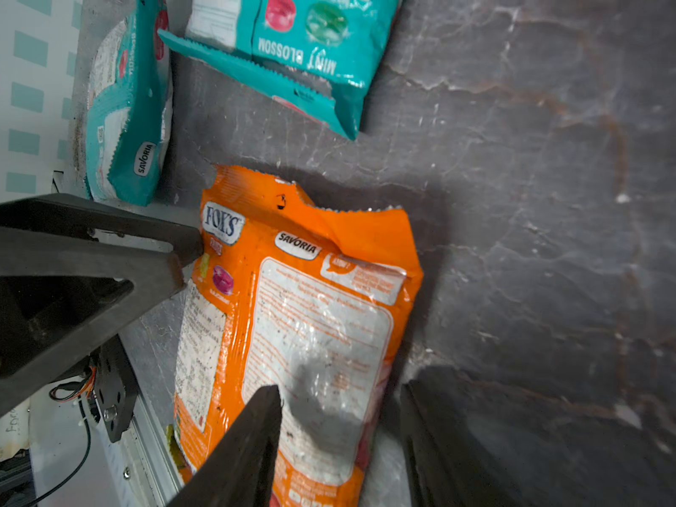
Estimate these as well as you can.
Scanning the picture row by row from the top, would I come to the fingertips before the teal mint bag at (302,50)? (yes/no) no
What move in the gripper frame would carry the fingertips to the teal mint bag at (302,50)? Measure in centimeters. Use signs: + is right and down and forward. [-1.5, -10.2, 6.4]
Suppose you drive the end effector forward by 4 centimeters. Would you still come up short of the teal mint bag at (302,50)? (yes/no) yes
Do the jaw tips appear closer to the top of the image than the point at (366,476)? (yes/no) yes
